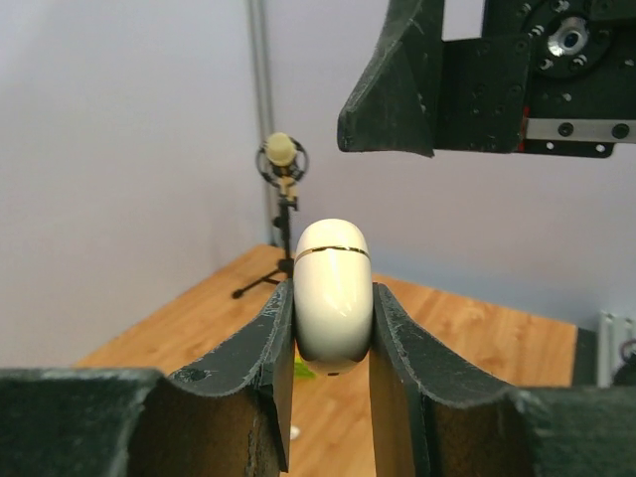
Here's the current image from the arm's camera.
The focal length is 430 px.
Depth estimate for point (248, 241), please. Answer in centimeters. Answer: 103.7
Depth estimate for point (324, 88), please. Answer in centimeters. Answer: 87.4
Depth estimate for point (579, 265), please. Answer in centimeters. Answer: 73.9
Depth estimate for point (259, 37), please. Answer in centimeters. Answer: 89.3
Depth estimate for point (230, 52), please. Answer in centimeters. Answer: 85.9
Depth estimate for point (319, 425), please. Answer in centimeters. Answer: 57.6
